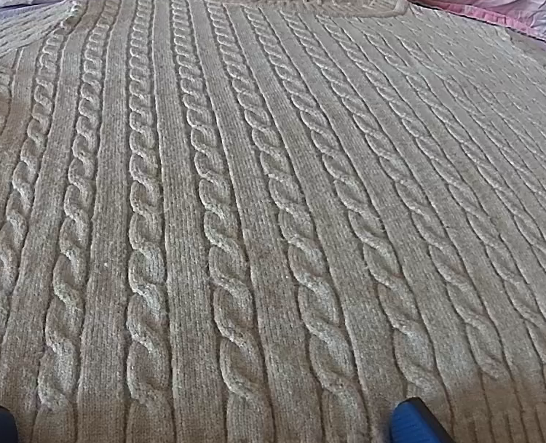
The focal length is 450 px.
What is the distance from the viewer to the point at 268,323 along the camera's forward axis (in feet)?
0.427

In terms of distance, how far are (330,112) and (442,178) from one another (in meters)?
0.065

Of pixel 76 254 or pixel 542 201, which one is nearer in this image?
pixel 76 254

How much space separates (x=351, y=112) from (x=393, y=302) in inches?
4.75

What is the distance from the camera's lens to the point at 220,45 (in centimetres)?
27.2

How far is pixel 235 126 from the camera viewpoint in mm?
203

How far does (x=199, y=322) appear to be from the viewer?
0.415 feet

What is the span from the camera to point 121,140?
0.187 m

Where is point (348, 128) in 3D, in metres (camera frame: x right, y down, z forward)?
(0.037, -0.046, 0.216)

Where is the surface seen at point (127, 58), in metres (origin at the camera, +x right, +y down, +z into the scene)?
(-0.083, -0.101, 0.249)

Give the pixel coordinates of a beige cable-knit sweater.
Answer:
(242, 215)

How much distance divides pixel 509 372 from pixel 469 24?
1.370ft

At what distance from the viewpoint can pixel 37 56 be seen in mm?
251

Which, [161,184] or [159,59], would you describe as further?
[159,59]

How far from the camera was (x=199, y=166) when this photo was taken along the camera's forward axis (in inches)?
6.99

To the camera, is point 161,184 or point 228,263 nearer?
point 228,263

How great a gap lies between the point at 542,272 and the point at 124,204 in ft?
0.561

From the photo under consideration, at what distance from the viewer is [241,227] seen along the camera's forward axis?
15.7 cm
